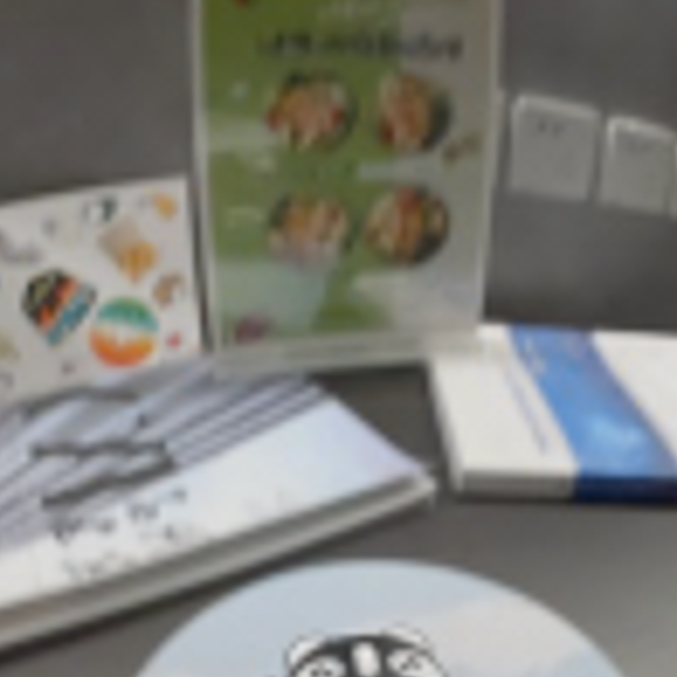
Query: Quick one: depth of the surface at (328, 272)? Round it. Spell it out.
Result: forty-five centimetres
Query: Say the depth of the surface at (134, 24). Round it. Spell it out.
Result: forty-one centimetres
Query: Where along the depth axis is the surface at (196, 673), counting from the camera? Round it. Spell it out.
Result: twenty-one centimetres
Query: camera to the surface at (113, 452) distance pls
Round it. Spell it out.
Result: thirty-five centimetres
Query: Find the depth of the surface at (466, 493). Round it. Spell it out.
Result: thirty-four centimetres
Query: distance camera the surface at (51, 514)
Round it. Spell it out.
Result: twenty-nine centimetres
